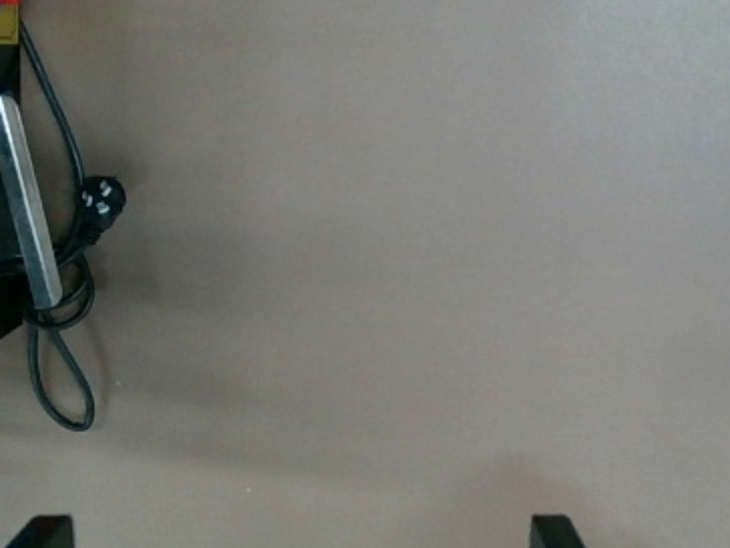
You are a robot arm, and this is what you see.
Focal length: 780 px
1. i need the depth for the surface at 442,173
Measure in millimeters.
~582 millimeters
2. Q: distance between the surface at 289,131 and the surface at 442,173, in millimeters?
~119 millimeters
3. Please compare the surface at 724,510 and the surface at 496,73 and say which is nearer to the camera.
the surface at 496,73
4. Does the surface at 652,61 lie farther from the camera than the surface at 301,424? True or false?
false
